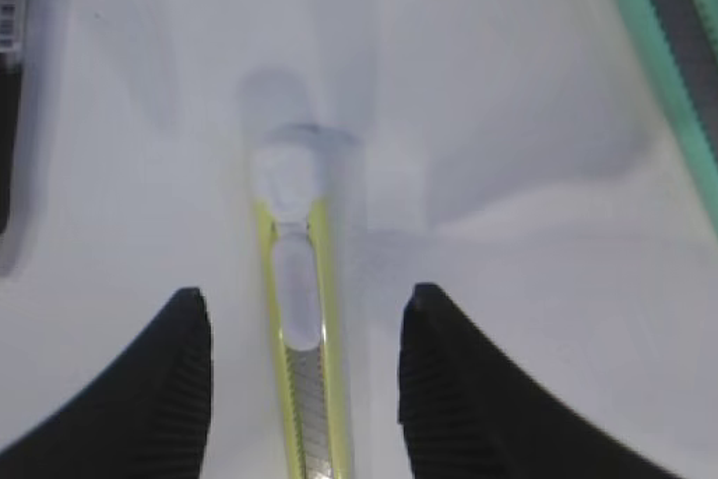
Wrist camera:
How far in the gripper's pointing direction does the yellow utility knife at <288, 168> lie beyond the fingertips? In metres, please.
0.022 metres.
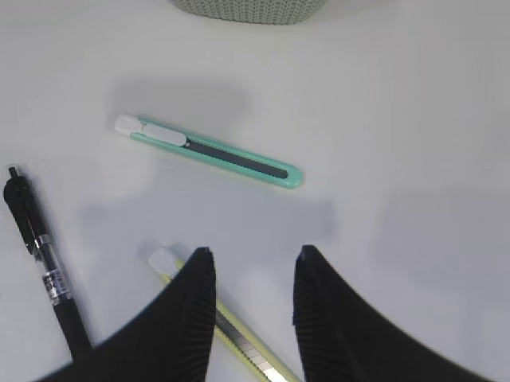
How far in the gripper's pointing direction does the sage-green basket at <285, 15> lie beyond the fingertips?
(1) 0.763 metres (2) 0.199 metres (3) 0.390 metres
(2) 0.199 metres
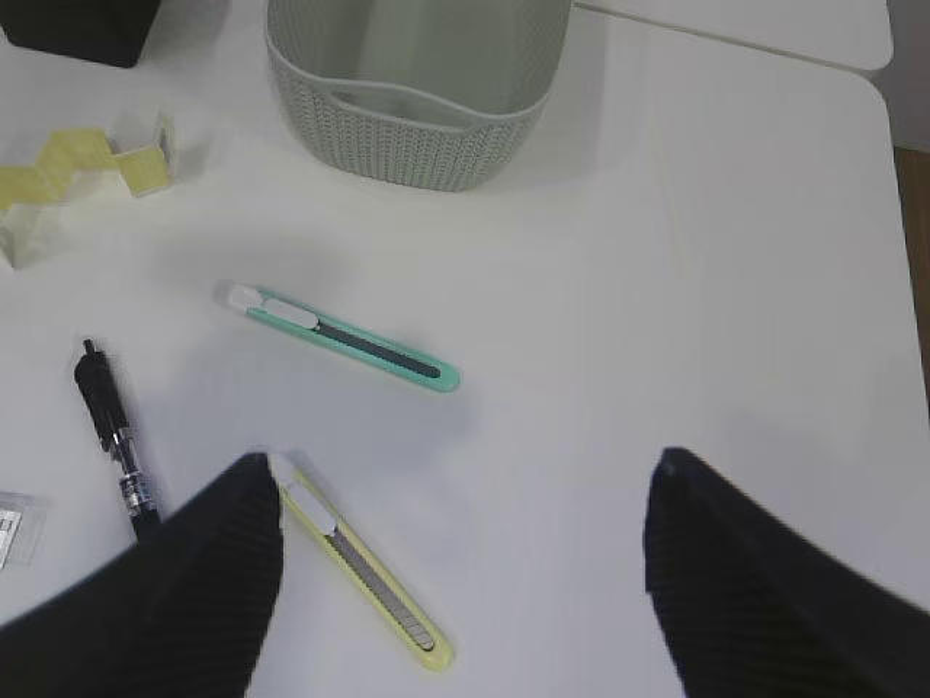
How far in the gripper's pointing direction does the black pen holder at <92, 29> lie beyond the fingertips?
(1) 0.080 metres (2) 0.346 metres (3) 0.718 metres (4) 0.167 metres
(2) 0.346 metres
